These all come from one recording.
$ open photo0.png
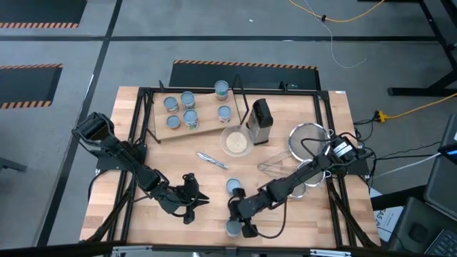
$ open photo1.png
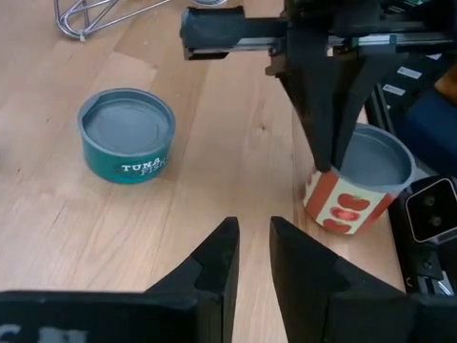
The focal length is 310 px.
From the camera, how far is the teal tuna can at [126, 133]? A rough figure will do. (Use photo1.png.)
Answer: I'd estimate 213 mm.
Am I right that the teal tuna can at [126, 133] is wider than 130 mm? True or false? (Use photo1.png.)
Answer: false
